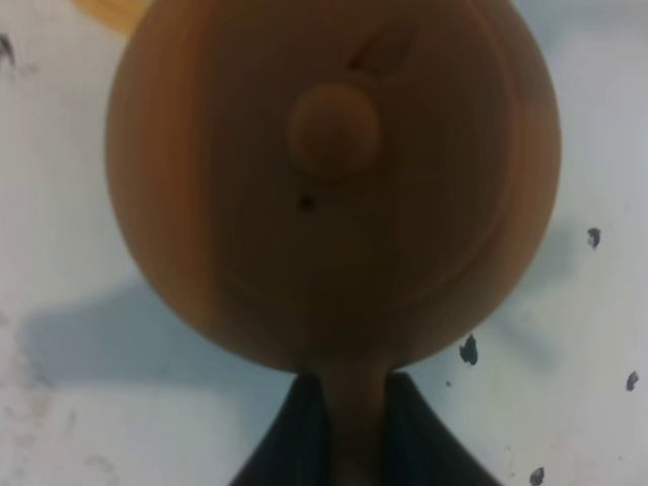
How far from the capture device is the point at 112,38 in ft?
0.547

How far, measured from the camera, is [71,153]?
6.56 inches

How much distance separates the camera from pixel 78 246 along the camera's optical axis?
17.1cm

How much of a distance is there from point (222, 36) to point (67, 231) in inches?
2.69

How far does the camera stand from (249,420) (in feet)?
0.653

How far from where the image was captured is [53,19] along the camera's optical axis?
0.161 metres

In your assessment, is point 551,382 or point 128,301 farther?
point 551,382

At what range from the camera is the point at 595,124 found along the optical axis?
24.1cm

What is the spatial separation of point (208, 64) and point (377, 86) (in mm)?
41

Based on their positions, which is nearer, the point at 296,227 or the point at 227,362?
the point at 296,227

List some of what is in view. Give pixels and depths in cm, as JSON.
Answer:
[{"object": "teapot", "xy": [332, 181], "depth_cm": 14.9}]

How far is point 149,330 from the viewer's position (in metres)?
0.182

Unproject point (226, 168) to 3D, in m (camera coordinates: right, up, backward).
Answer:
(-0.024, 0.018, -0.147)

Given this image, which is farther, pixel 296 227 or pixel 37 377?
pixel 37 377

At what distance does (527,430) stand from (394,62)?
0.553ft

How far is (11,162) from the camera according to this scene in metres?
0.161

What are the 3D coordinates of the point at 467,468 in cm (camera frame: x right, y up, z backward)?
(1.9, -3.0, -8.3)

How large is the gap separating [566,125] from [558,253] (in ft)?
0.162
